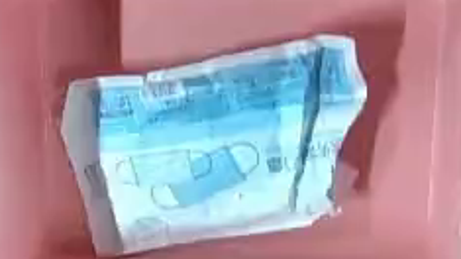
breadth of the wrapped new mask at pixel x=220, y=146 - 141 mm.
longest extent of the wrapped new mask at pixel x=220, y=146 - 217 mm.
